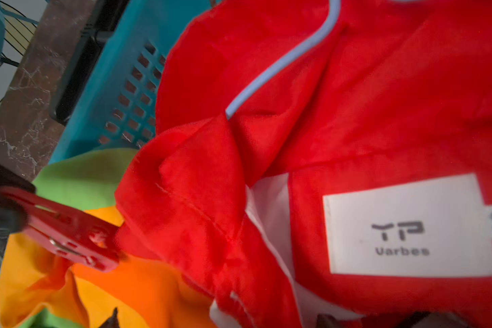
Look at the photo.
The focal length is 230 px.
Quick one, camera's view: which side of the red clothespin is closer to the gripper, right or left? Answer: right
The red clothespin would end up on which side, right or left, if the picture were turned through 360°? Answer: left
